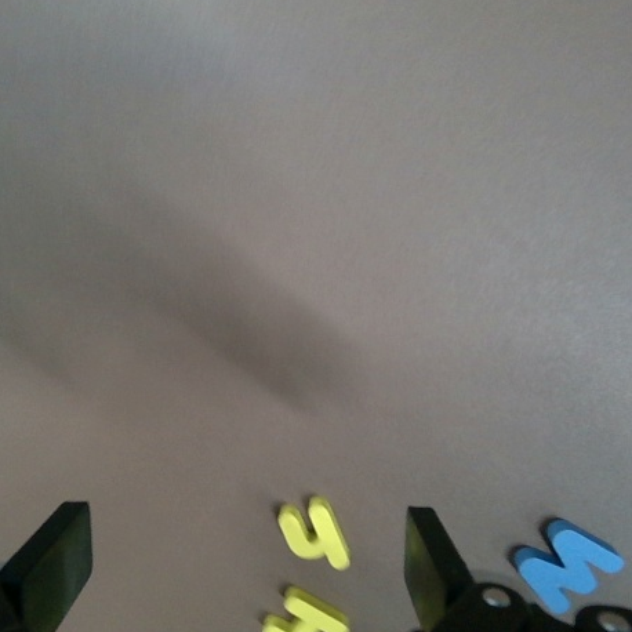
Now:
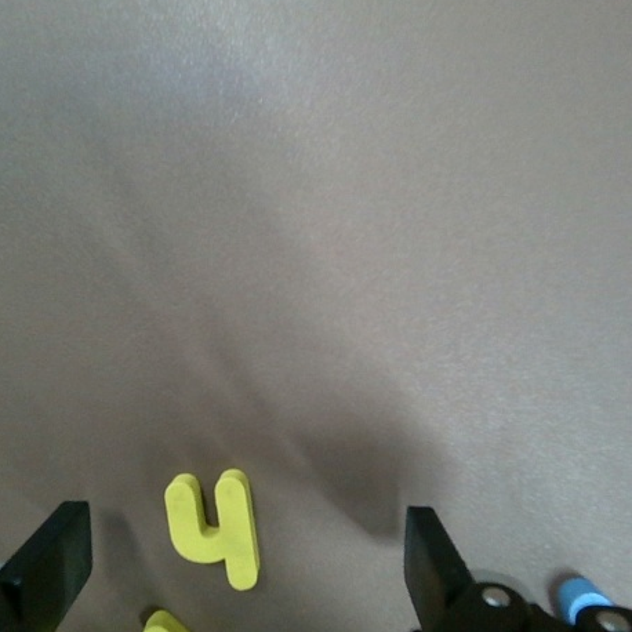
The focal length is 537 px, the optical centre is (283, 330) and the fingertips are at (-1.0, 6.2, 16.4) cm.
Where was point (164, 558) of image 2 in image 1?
[286, 555]
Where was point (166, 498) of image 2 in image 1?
[280, 525]
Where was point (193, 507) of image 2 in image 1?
[299, 527]
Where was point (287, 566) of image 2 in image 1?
[369, 548]
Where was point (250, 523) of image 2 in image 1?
[337, 529]
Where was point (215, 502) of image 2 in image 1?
[311, 522]
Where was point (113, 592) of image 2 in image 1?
[249, 576]
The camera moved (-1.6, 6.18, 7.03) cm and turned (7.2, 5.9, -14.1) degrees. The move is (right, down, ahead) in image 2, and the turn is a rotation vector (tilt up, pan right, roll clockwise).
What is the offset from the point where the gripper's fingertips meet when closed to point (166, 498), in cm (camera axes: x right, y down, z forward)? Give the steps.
Same point in image 1: (280, 525)
Lens distortion: small
Without the rotation = (280, 525) rotated by (-7.2, -5.9, 14.1) degrees = (164, 593)
Disparity in y = 593 - 498 = 95 px
Pixels from centre = 593 - 330 = 263 px
Depth = (focal length · move down - pixels from centre · move ahead) / disparity = (537 · 6.18 - 263 · 7.03) / 95 = (3318.66 - 1848.89) / 95 = 1469.77 / 95 = 15.5 cm
Right of the camera = (x - centre x) · depth / focal length = (166 - 283) · 15.5 / 537 = -3.4 cm
Down from the camera = (y - centre y) · depth / focal length = (498 - 330) · 15.5 / 537 = 4.8 cm
Offset = (right, down, depth) - fingertips = (-3.4, 4.8, 15.5) - (-1.0, 6.2, 16.4) = (-2.4, -1.4, -0.9) cm
If I closed now, would that point be between the fingertips? maybe
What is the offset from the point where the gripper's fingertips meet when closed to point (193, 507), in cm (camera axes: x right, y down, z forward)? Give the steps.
Same point in image 1: (299, 527)
Lens distortion: small
Without the rotation = (299, 527) rotated by (-7.2, -5.9, 14.1) degrees = (183, 600)
Disparity in y = 600 - 507 = 93 px
Pixels from centre = 600 - 330 = 270 px
Depth = (focal length · move down - pixels from centre · move ahead) / disparity = (537 · 6.18 - 270 · 7.03) / 93 = (3318.66 - 1898.1) / 93 = 1420.56 / 93 = 15.3 cm
Right of the camera = (x - centre x) · depth / focal length = (193 - 283) · 15.3 / 537 = -2.6 cm
Down from the camera = (y - centre y) · depth / focal length = (507 - 330) · 15.3 / 537 = 5.0 cm
Offset = (right, down, depth) - fingertips = (-2.6, 5.0, 15.3) - (-1.0, 6.2, 16.4) = (-1.6, -1.2, -1.1) cm
If I closed now, would that point be between the fingertips? maybe
